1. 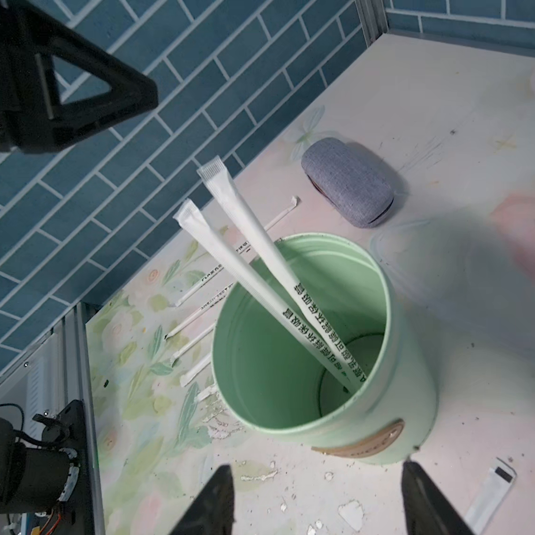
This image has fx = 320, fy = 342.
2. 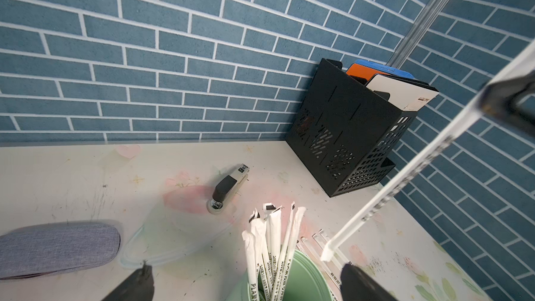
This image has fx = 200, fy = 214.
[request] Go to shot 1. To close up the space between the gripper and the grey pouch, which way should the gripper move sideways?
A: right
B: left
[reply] A
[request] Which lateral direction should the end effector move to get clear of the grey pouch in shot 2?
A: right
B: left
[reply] A
